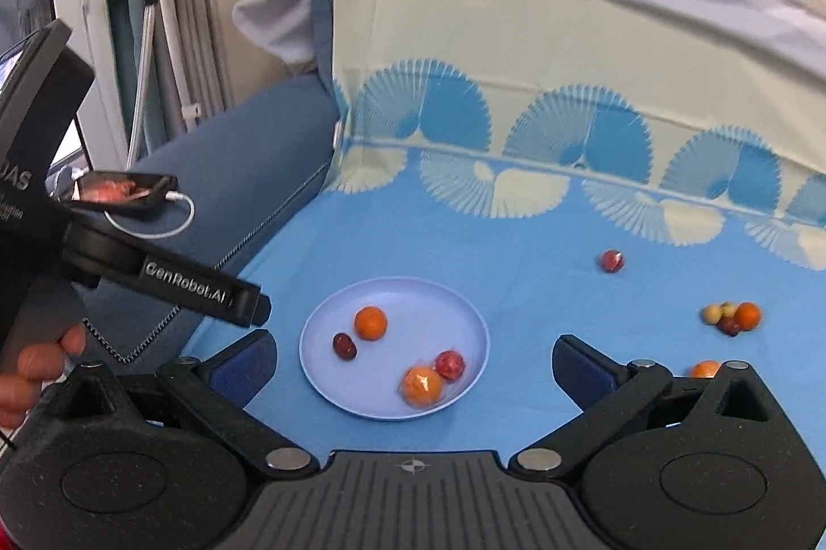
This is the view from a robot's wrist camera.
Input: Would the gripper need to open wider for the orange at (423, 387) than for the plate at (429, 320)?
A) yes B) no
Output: B)
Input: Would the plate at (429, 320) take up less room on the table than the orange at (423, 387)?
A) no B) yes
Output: A)
